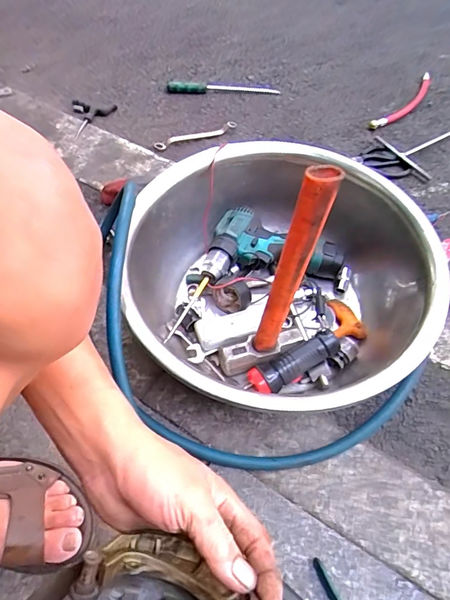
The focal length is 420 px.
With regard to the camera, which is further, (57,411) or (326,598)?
(326,598)

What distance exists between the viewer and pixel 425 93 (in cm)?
101.4

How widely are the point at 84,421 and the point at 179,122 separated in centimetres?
79.0

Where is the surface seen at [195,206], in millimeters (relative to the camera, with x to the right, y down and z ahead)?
(-47, -148, 661)

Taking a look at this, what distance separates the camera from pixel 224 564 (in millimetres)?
260

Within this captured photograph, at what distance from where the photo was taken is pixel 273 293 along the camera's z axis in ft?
1.54

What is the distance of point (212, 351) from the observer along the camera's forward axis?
0.59m

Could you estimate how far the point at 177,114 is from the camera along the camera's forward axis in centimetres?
92.6

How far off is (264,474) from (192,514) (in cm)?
27.8

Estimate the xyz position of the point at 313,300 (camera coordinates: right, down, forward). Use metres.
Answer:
(0.136, 0.000, 0.645)

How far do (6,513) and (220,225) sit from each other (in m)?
0.46

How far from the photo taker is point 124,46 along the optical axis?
1117 mm

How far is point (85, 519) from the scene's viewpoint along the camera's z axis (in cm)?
45.6

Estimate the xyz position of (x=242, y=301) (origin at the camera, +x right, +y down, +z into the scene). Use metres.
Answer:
(0.026, 0.002, 0.626)

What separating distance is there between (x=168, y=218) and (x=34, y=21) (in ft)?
3.16

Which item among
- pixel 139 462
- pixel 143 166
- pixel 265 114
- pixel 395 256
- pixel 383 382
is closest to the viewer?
pixel 139 462

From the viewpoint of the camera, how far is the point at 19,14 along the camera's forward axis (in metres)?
1.16

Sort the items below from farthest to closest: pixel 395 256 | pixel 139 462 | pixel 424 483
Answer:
pixel 395 256
pixel 424 483
pixel 139 462

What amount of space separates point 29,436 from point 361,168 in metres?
0.57

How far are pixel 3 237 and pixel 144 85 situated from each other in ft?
3.33

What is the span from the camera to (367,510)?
0.50 metres

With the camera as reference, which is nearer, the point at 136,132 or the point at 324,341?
the point at 324,341

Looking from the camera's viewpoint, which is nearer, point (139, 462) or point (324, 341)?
point (139, 462)
